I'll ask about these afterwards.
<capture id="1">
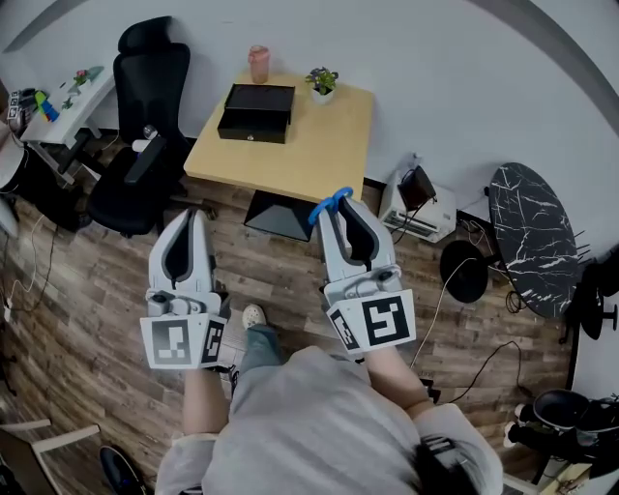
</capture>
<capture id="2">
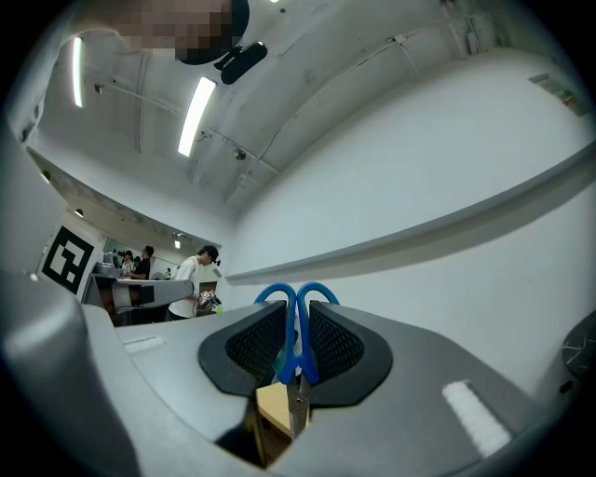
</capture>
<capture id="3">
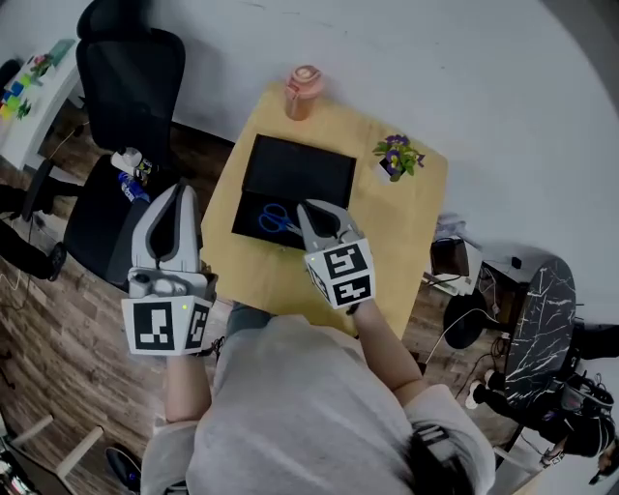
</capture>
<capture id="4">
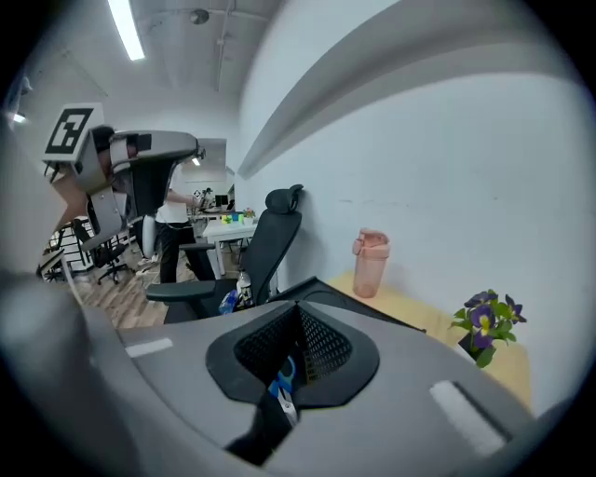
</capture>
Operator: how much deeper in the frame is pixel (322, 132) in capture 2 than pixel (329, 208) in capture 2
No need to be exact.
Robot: 48cm
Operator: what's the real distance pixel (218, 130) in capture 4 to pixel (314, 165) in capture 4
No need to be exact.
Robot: 226cm
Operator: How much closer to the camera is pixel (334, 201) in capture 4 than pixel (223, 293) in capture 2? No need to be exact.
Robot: 173cm
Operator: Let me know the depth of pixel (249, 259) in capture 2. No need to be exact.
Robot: 176cm
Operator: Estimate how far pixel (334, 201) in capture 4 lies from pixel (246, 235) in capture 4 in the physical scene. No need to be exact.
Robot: 77cm
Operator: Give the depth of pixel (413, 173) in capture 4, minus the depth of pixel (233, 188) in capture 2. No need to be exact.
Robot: -223cm
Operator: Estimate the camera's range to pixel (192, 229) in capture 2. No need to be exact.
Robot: 223cm
